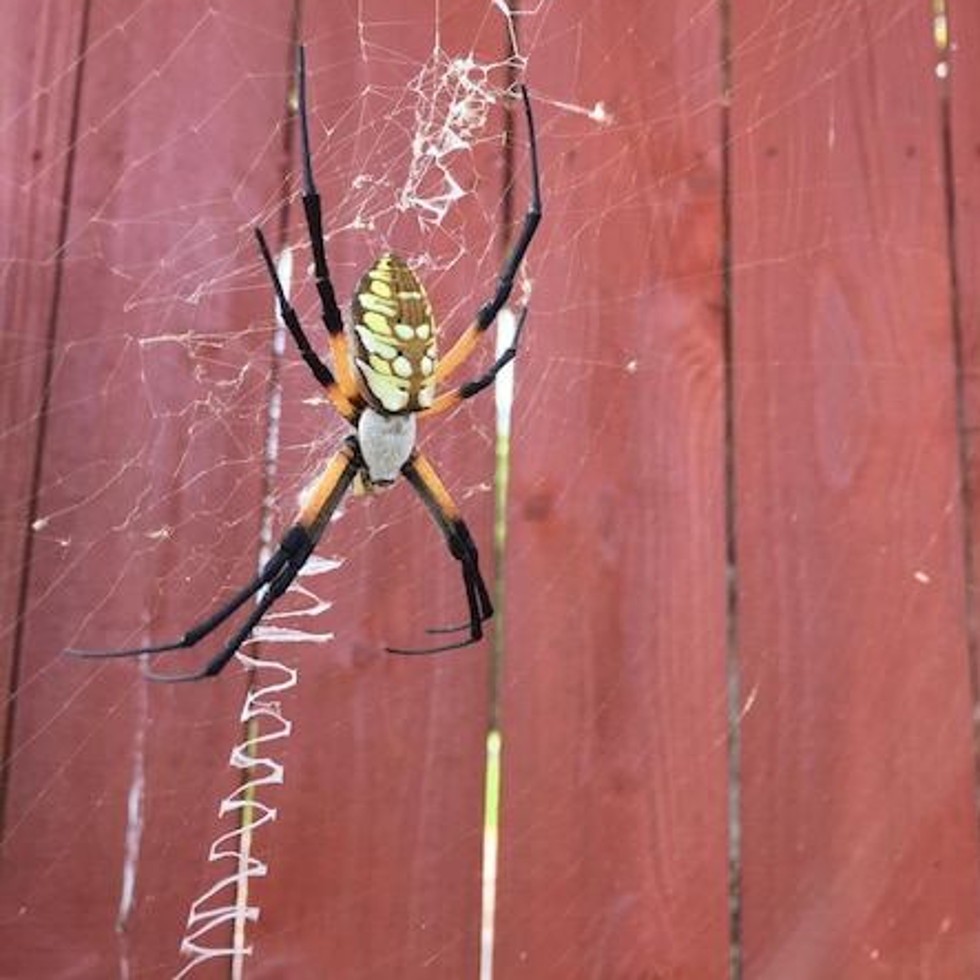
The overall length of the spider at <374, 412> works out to 6.6 cm.
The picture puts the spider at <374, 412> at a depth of 18.4 cm.
